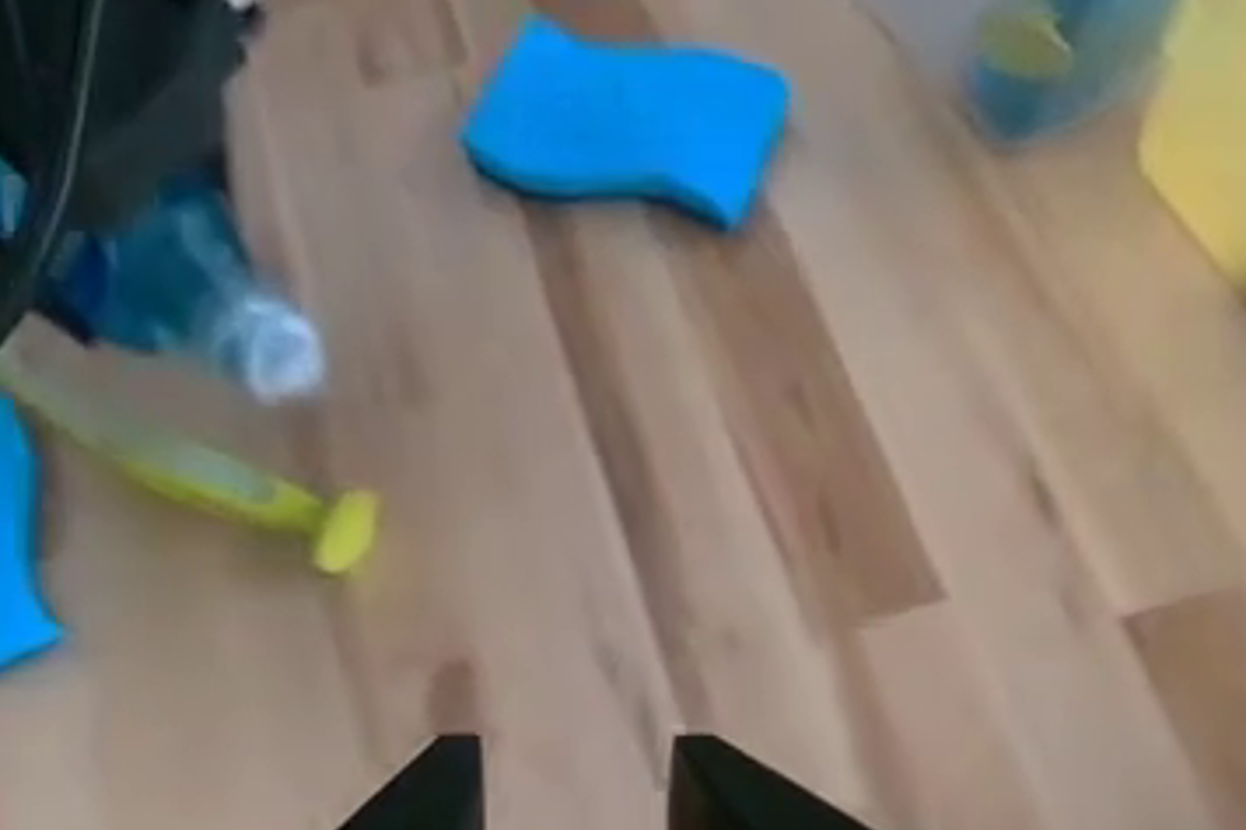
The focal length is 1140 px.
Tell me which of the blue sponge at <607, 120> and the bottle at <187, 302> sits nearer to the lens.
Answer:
the bottle
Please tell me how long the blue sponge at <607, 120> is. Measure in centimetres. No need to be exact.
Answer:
11 centimetres
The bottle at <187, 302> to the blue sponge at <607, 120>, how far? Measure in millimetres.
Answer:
169 millimetres
